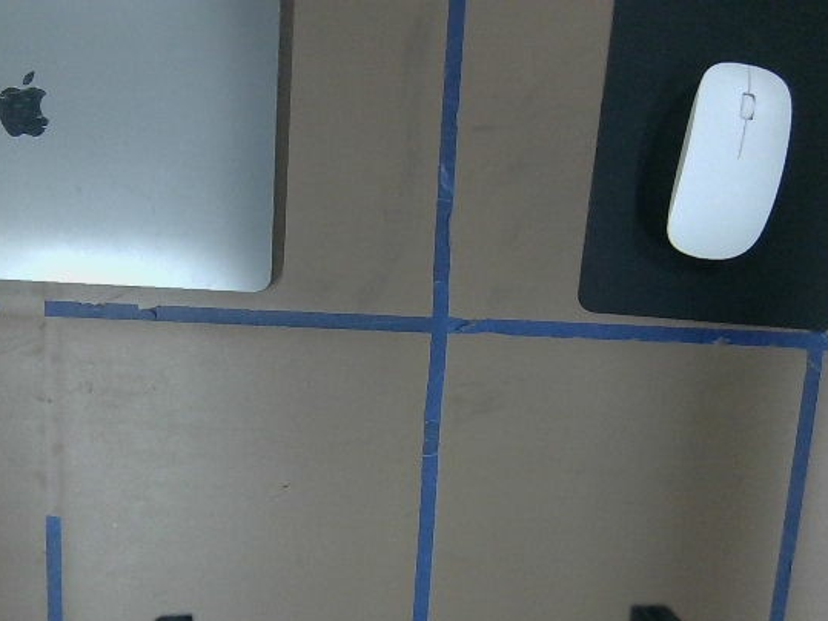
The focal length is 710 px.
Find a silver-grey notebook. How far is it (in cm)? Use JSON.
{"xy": [86, 142], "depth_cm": 43.0}
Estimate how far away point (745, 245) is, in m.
0.423
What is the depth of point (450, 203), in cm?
43.8
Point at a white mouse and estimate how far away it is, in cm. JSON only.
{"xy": [736, 145], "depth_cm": 40.7}
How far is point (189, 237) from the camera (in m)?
0.438
